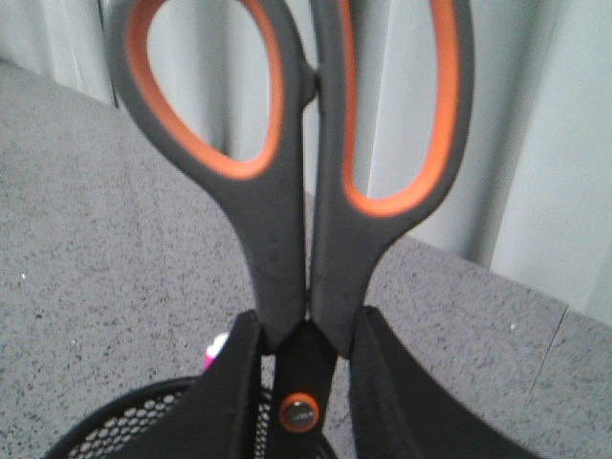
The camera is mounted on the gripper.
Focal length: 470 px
What's nearer the camera in this picture, pixel (318, 243) or pixel (148, 366)?
pixel (318, 243)
For this image, determine the depth of pixel (279, 120). Report lengths in cm. A rough figure will do.
around 9 cm
Between pixel (198, 417) and pixel (397, 40), which is nearer the lens?
pixel (198, 417)
Is pixel (60, 428) nearer the camera than pixel (541, 325), or is it the reverse?
pixel (60, 428)
How far is pixel (397, 40) from pixel (198, 417)? Report lengths in cm. A rough figure will do.
around 32 cm
